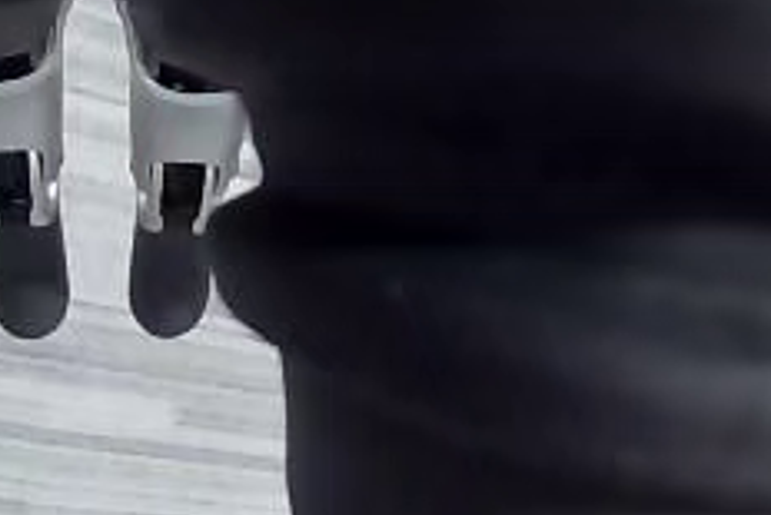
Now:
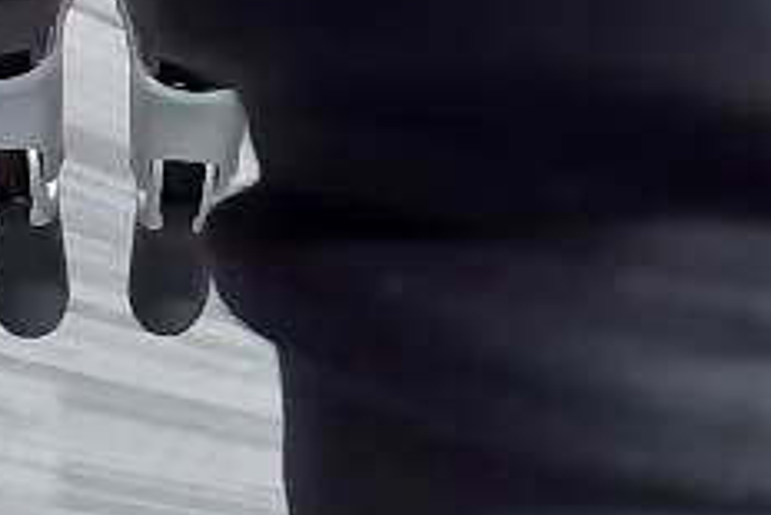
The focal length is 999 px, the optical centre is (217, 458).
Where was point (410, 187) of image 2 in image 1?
on the gripper
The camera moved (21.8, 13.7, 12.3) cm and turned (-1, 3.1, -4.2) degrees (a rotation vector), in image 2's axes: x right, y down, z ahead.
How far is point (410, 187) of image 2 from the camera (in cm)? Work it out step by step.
In image 1: it moves with the camera, so can't triangulate
Estimated depth ≈ 5.2 cm
